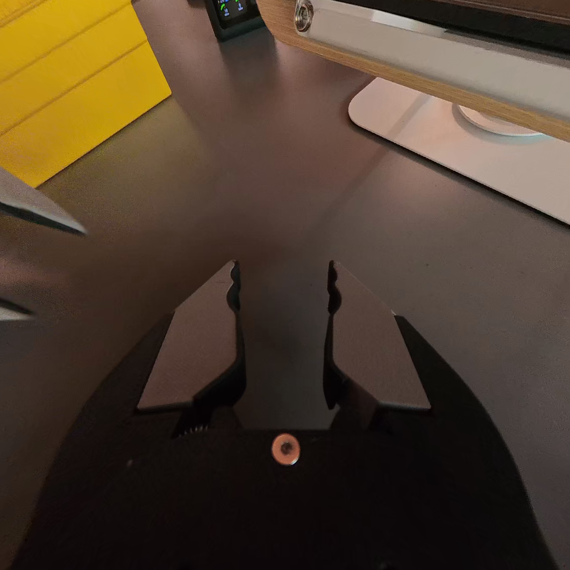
1. Estimate the distance between the camera and the spot at pixel <90, 183>. [metres] Format: JSON
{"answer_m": 0.257}
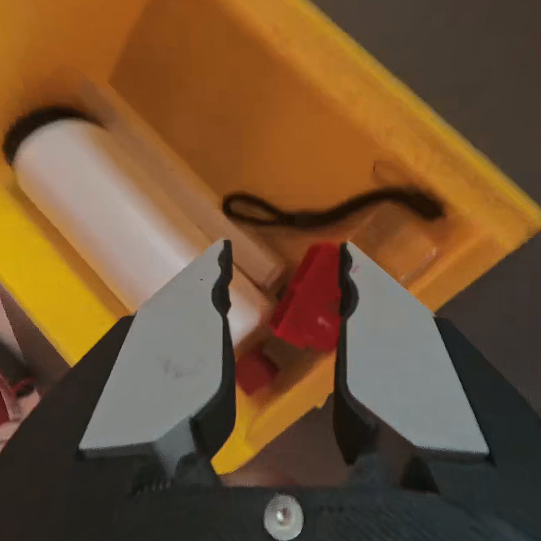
2. Estimate the distance between the camera and the spot at pixel <26, 536>. [metres] Format: JSON
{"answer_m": 0.052}
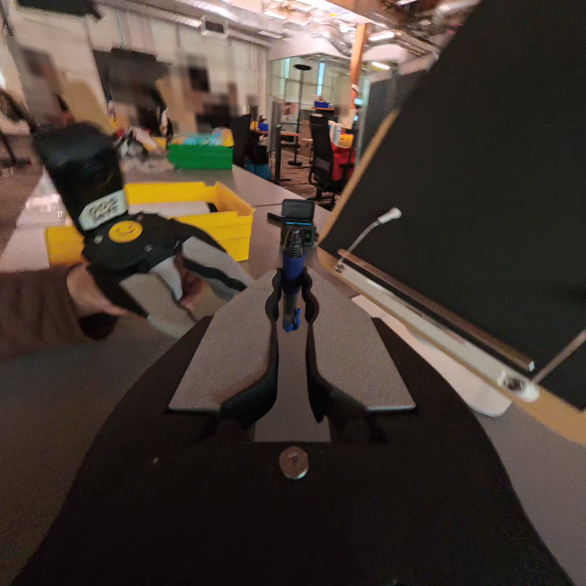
3. Estimate the distance between the camera and the spot at pixel <519, 443>. [metres] Format: JSON
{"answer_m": 0.243}
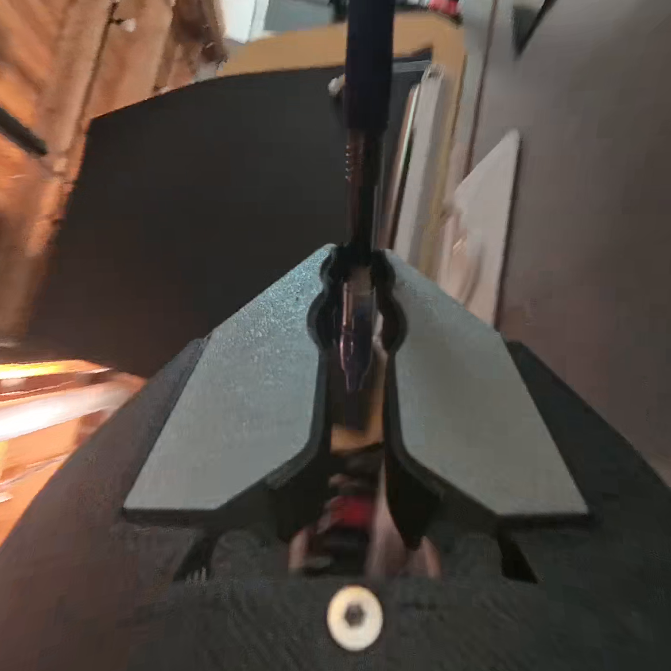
4. Estimate the distance between the camera and the spot at pixel <591, 46>. [metres] Format: JSON
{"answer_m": 0.271}
